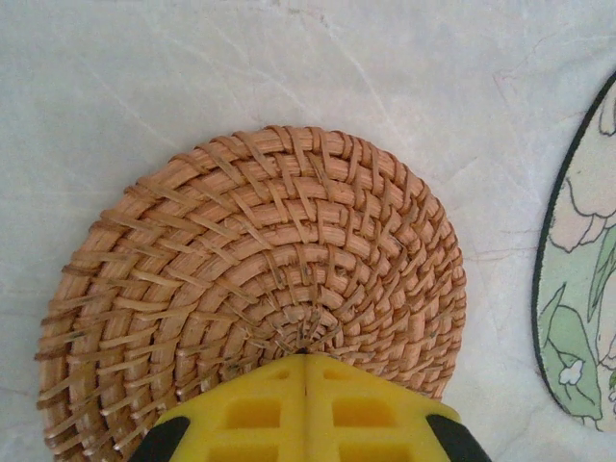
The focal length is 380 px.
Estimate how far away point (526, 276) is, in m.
0.124
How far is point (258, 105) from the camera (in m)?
0.080
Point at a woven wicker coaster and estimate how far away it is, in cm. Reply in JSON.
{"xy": [260, 251], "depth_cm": 8.2}
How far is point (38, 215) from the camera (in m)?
0.070
